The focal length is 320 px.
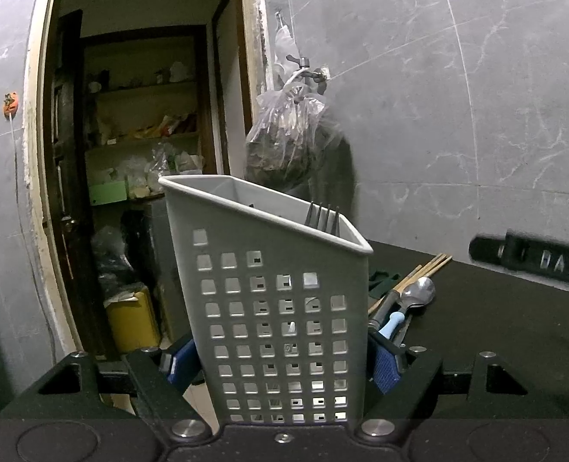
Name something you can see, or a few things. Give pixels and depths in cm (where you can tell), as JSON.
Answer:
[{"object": "shiny metal spoon", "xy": [418, 292], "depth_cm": 37.8}, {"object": "utensil holder", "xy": [276, 305], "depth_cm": 10.5}, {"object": "matt black table", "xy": [496, 305], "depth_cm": 34.3}, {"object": "fork", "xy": [323, 218]}]

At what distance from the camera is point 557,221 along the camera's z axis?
0.35 meters

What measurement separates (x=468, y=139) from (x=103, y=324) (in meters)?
1.75

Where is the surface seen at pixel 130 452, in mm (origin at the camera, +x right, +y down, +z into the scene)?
(-29, 40, 44)

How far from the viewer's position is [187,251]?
0.335 ft

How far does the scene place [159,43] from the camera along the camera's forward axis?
6.342ft

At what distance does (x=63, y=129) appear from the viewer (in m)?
1.32

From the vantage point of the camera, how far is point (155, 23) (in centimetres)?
181.9

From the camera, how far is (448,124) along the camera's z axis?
0.52 metres

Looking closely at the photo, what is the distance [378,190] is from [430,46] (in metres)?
0.36

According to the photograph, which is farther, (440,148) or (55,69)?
(55,69)

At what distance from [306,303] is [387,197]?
65.9 centimetres

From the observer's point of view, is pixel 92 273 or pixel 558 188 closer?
pixel 558 188

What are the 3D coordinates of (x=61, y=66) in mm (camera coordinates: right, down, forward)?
(-1195, -923, 1267)

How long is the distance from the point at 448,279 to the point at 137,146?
2.05 m

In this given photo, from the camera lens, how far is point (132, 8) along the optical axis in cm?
158.6

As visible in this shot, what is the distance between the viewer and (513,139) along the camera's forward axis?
40.1 centimetres

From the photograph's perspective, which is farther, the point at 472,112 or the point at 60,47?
the point at 60,47
